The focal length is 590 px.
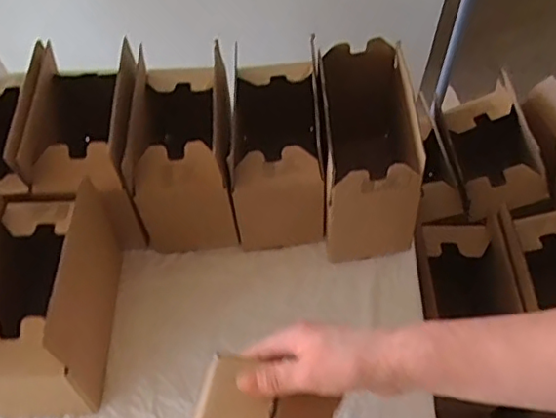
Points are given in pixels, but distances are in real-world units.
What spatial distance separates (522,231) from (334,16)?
692mm

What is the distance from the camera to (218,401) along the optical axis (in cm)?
43.5

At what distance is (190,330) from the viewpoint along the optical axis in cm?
70.3

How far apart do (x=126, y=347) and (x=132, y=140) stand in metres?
0.241

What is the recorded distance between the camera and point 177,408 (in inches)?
25.51

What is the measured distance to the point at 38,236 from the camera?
611mm

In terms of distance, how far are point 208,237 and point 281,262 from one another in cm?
9.9

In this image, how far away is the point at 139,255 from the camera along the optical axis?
754 mm

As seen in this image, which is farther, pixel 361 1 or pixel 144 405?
pixel 361 1

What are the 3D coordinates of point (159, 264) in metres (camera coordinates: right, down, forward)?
(-0.152, 0.071, 0.752)

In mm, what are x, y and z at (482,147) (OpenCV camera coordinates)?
(354, -106, 1013)

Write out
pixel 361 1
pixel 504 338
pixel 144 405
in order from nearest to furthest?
pixel 504 338, pixel 144 405, pixel 361 1

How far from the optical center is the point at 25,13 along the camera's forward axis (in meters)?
1.114

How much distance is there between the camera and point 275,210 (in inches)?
27.43

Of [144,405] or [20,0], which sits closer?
[144,405]

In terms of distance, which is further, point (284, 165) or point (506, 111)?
point (506, 111)

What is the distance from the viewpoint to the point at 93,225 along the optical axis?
0.632 metres

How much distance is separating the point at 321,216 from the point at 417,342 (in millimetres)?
321

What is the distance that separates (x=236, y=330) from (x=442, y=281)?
300 mm

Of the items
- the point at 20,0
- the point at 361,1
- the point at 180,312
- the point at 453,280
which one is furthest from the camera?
the point at 361,1

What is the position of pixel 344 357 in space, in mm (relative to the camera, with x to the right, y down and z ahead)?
(48, 106, 416)

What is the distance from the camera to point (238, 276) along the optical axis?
2.428 ft

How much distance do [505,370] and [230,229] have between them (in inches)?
16.02
